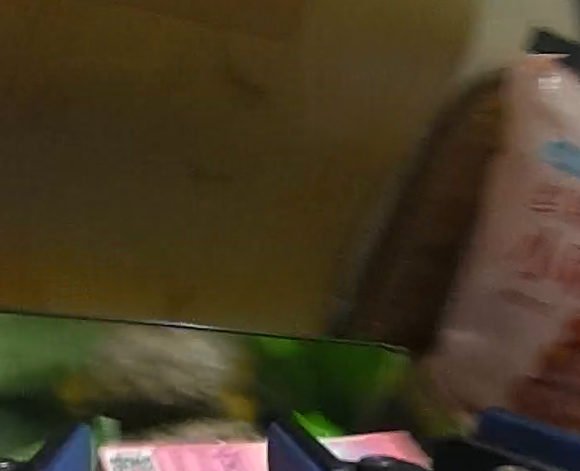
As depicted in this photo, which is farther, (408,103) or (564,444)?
(408,103)

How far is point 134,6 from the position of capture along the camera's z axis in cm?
23.5

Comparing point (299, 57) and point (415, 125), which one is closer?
point (299, 57)

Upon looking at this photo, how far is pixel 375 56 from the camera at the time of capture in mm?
282

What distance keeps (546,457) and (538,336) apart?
5.73 inches

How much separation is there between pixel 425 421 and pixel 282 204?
13.6 centimetres

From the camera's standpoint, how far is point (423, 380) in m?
0.267

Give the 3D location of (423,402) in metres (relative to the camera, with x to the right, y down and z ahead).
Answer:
(0.059, 0.071, 0.251)

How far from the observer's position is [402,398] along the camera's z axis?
26.5 cm

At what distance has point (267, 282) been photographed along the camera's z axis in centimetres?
34.7

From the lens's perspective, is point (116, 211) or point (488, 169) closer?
point (116, 211)

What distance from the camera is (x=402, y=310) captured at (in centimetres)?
37.0

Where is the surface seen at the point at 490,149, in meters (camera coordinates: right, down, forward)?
(0.117, -0.050, 0.336)

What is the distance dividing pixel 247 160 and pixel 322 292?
0.359ft

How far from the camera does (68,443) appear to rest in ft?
0.355

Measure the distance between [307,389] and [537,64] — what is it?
8.29 inches

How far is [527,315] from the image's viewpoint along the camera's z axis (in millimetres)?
322

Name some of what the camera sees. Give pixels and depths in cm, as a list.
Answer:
- dark open box (174, 376): 23.7 cm
- wooden headboard (28, 59): 23.2 cm
